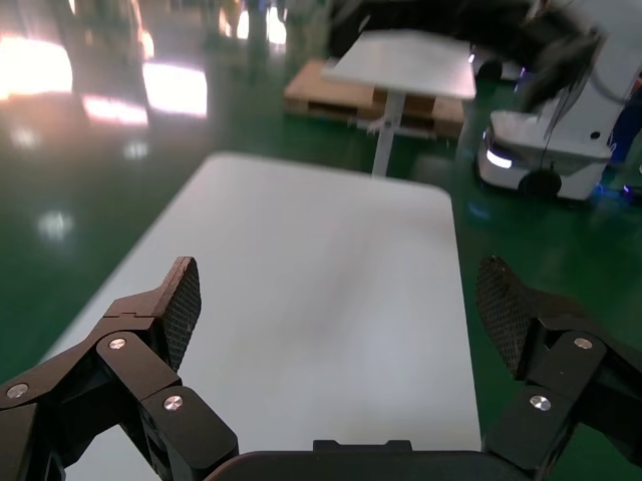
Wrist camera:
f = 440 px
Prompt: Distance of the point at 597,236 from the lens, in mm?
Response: 2177 millimetres from the camera.

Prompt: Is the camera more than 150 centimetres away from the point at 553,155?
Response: Yep

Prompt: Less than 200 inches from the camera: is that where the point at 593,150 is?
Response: Yep

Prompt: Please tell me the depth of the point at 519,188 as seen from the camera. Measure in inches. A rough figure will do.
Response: It's 95 inches away.

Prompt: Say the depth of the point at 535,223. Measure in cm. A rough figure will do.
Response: I'd say 219 centimetres.

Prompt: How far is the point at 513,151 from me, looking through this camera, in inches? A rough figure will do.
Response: Around 92 inches.

